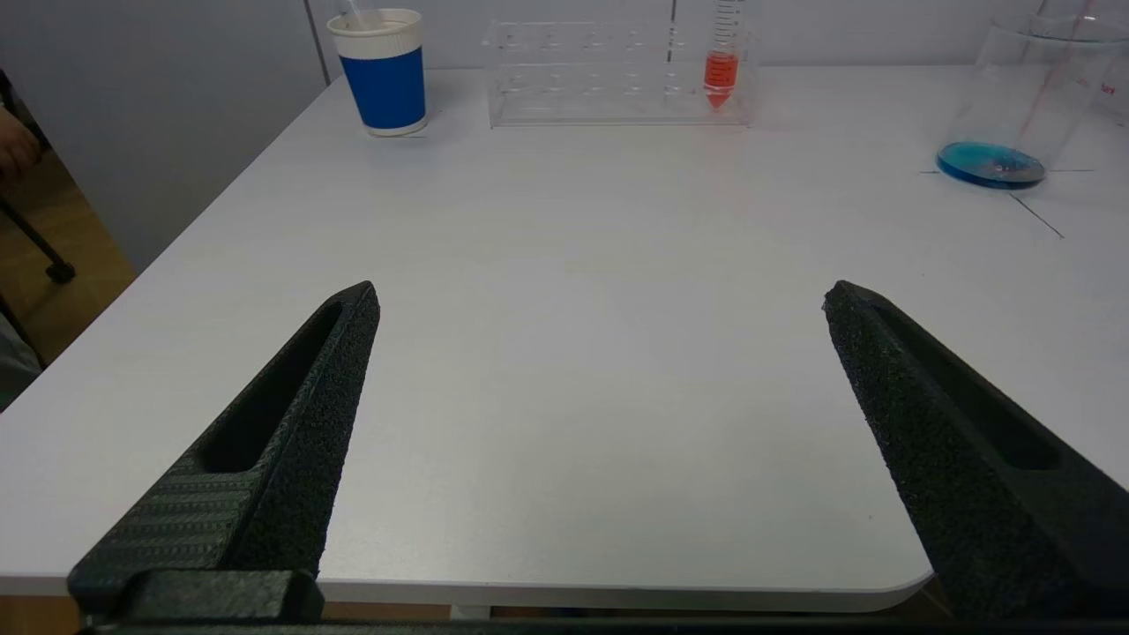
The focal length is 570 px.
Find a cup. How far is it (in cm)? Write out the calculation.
Pixel: (377, 33)
Edge pixels: (346, 74), (422, 70)
Size in the image = √((422 − 346)² + (74 − 70)²) = 76 px
Physical size ≈ 6.5 cm
Depth = focal length × physical size ÷ size in the image = 570 × 6.5 ÷ 76 = 48.8 cm
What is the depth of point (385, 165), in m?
0.473
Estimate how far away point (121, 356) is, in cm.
30.9
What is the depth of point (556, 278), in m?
0.349
